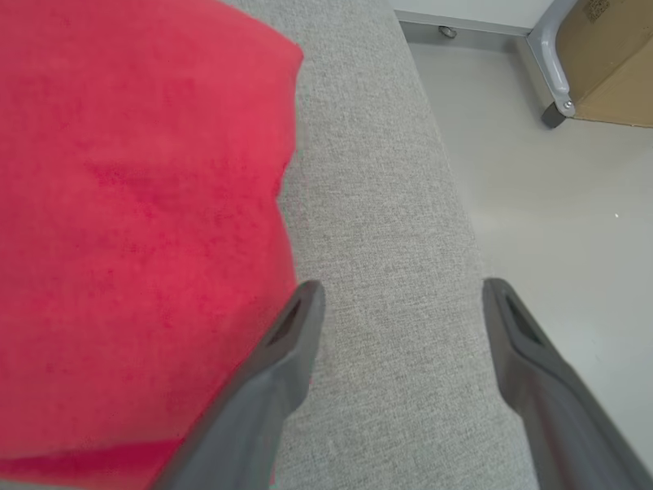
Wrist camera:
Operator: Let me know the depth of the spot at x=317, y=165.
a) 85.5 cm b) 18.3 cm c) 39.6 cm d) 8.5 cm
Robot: b
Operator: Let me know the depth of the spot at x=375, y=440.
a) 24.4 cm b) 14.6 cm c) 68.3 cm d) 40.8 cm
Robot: b
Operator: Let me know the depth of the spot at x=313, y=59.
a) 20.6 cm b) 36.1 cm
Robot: a
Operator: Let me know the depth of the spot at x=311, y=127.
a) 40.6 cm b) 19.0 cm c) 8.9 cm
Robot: b
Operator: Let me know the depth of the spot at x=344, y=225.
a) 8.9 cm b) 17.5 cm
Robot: b
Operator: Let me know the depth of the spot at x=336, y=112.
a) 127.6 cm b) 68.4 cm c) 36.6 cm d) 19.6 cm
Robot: d
